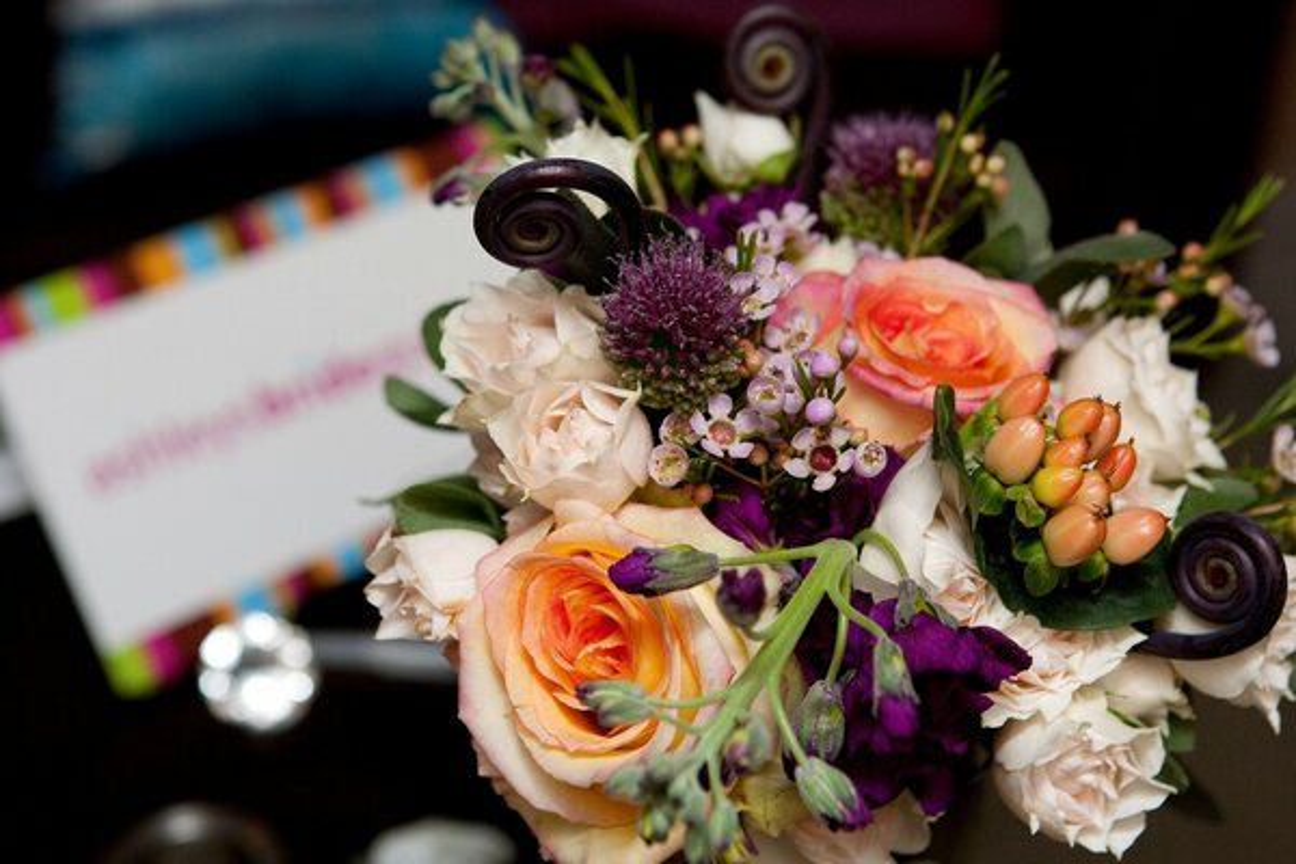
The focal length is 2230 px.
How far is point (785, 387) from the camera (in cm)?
46.4
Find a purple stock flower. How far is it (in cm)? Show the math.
Pixel: (908, 722)
Endpoints: (895, 601), (929, 815)
Size in the image = √((929 − 895)² + (815 − 601)²) = 217 px
Actual size ≈ 4.3 cm
Depth = focal length × actual size ÷ size in the image = 2230 × 4.3 ÷ 217 = 44.2 cm
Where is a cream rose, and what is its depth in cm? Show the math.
Pixel: (1081, 774)
Endpoints: (994, 752), (1167, 795)
Size in the image = √((1167 − 994)² + (795 − 752)²) = 178 px
Actual size ≈ 3.8 cm
Depth = focal length × actual size ÷ size in the image = 2230 × 3.8 ÷ 178 = 47.6 cm
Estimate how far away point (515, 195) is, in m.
0.464
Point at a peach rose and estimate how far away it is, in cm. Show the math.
Pixel: (942, 331)
Endpoints: (847, 316), (1055, 346)
Size in the image = √((1055 − 847)² + (346 − 316)²) = 210 px
Actual size ≈ 4.6 cm
Depth = focal length × actual size ÷ size in the image = 2230 × 4.6 ÷ 210 = 48.8 cm
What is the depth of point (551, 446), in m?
0.465
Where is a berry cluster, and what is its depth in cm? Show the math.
Pixel: (1061, 484)
Endpoints: (1003, 389), (1109, 569)
Size in the image = √((1109 − 1003)² + (569 − 389)²) = 209 px
Actual size ≈ 4.2 cm
Depth = focal length × actual size ÷ size in the image = 2230 × 4.2 ÷ 209 = 44.8 cm
